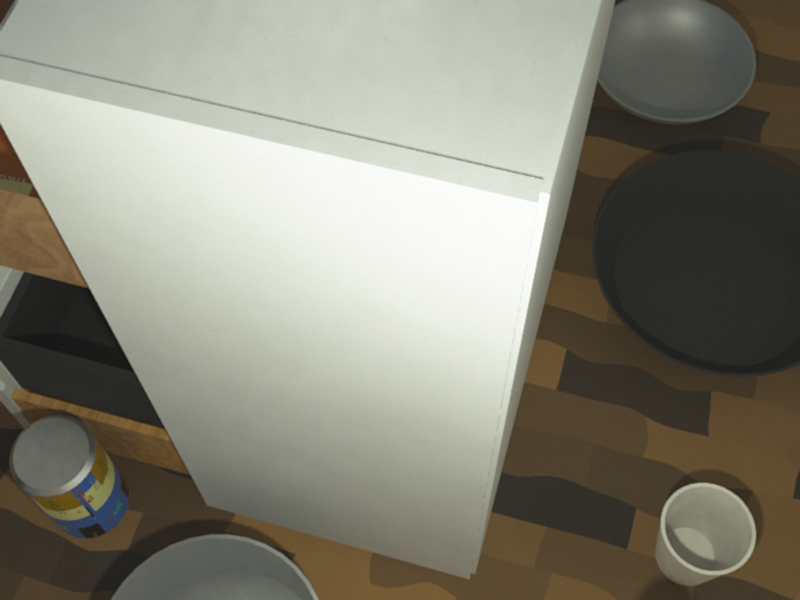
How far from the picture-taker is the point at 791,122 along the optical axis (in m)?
1.13

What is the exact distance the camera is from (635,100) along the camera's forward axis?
114.1 cm

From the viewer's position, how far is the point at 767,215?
1.07 meters

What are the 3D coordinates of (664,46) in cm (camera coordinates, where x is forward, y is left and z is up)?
(117.5, -28.3, 27.1)

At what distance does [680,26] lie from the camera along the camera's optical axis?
1.17m

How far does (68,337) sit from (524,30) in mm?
554

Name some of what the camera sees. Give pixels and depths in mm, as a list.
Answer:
- bowl (675, 60): 1166 mm

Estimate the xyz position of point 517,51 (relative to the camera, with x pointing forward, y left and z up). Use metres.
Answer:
(0.447, -0.048, 0.101)

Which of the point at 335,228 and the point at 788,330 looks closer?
the point at 335,228

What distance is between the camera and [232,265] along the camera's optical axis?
1.735ft

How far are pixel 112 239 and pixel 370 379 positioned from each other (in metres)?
0.16

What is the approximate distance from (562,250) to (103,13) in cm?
66.9

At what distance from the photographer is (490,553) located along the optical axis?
923 mm

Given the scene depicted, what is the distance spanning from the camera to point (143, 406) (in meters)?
0.82

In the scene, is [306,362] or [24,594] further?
[24,594]

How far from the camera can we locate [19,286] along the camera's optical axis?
2.680ft

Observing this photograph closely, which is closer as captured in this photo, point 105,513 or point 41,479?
point 41,479

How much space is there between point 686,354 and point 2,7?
64.6cm
